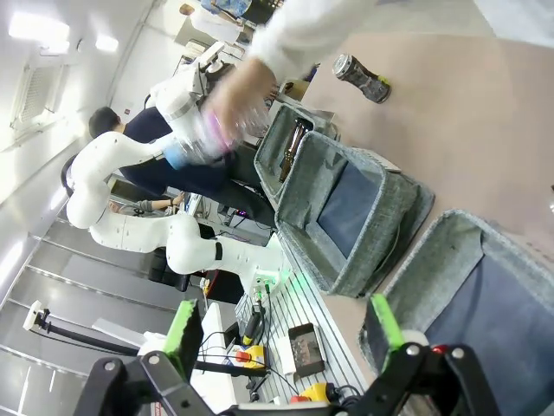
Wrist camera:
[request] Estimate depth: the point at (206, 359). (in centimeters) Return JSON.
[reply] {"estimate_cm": 113.0}
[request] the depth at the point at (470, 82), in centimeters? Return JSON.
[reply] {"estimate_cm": 42.3}
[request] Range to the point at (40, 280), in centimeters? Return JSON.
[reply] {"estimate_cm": 320.9}
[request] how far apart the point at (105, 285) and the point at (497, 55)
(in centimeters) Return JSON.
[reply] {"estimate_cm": 445.7}
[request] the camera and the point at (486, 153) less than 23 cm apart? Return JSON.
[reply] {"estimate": false}
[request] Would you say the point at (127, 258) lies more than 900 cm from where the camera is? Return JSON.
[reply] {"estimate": false}
